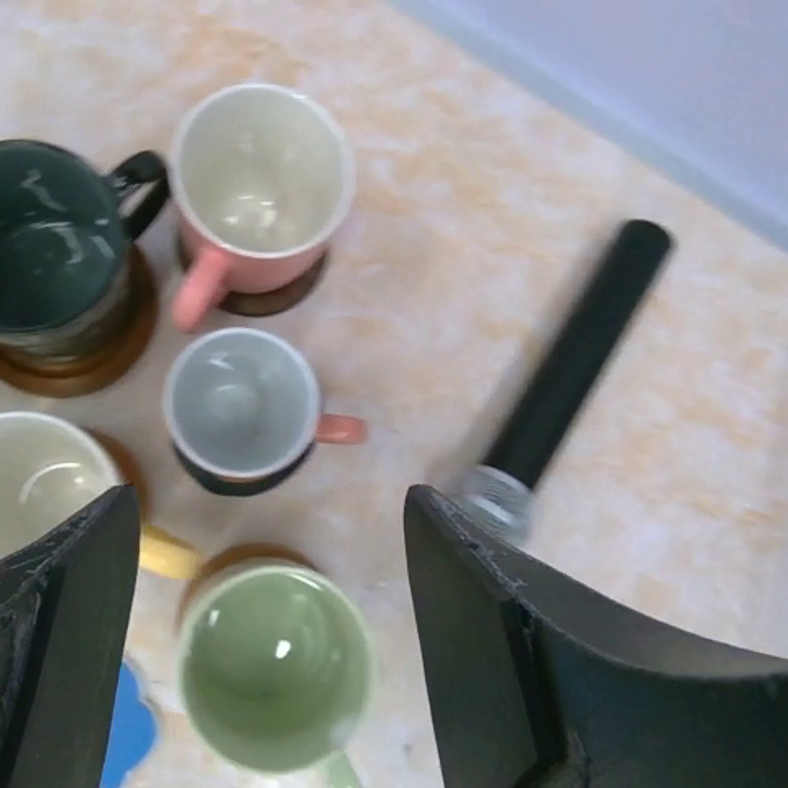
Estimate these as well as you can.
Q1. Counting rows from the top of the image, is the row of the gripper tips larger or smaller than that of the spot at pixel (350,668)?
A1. smaller

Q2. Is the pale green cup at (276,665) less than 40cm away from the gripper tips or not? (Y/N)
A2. Y

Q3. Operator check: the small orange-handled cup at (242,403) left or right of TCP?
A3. left

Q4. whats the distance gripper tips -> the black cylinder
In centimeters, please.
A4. roughly 30.8cm

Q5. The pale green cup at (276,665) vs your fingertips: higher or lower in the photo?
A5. lower

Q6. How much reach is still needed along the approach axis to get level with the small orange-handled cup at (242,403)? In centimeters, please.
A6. roughly 13.9cm

